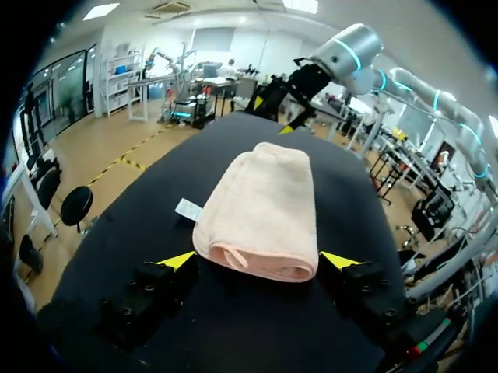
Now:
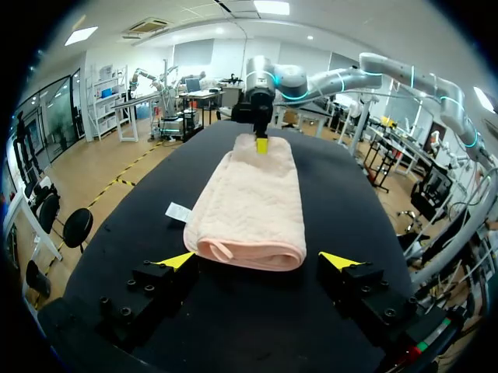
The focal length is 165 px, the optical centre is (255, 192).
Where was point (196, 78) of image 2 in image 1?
[213, 65]
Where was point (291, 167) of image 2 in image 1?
[308, 175]
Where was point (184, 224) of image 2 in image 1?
[193, 223]
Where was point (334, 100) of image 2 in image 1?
[349, 104]
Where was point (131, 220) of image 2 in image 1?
[136, 211]
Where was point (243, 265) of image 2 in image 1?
[256, 273]
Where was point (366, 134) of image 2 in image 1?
[376, 143]
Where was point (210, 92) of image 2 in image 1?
[226, 80]
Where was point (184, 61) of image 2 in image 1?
[203, 45]
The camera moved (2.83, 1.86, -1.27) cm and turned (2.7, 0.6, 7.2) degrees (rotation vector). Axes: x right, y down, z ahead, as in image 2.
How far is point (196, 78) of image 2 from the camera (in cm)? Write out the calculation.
In image 1: (213, 65)
Lens distortion: too large to triangulate
Depth by eye: about 172.8 cm
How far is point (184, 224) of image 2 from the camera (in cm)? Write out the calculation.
In image 1: (193, 223)
Lens distortion: too large to triangulate
Depth by eye: about 27.4 cm
